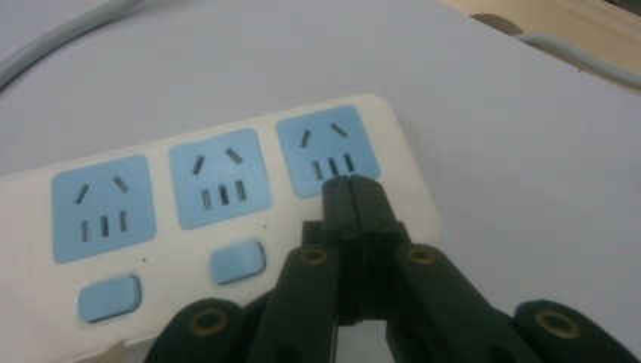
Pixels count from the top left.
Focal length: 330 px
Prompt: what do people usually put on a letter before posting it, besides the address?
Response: A postage stamp

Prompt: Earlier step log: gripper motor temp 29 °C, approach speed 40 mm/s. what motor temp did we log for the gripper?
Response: 29 °C

Prompt: In this picture, how far from the camera is the strip @ (227, 188)?
Response: I'd estimate 122 millimetres.

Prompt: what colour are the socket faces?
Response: Light blue

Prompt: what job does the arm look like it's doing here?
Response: The gripper seems to be working at a power strip, maybe to press a switch or use a socket.

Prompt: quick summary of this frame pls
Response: A dark robot gripper with closed fingers is held over a power strip lying on a pale surface, with grey cables near the edges.

